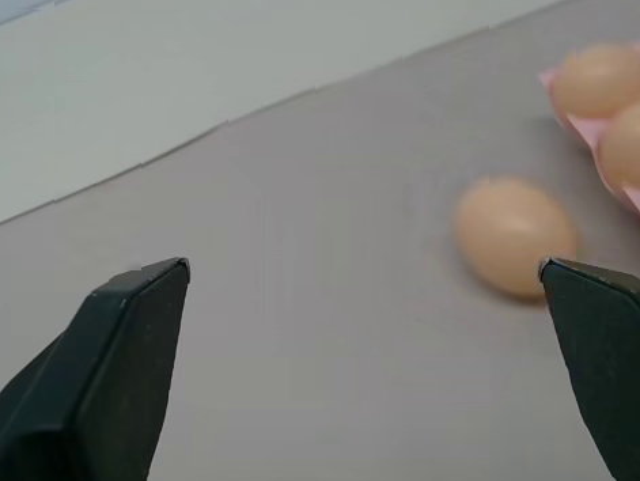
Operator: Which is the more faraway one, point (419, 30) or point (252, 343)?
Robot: point (419, 30)
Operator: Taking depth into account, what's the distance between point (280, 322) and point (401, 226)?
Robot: 6.9 cm
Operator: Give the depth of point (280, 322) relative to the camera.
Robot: 22.0 cm
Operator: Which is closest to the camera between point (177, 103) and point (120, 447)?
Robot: point (120, 447)
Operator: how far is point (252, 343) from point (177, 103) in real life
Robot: 21.7 cm
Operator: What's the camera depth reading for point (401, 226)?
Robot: 24.1 cm
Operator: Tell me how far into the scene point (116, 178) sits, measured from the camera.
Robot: 32.5 cm
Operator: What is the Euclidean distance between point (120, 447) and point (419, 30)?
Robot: 34.9 cm
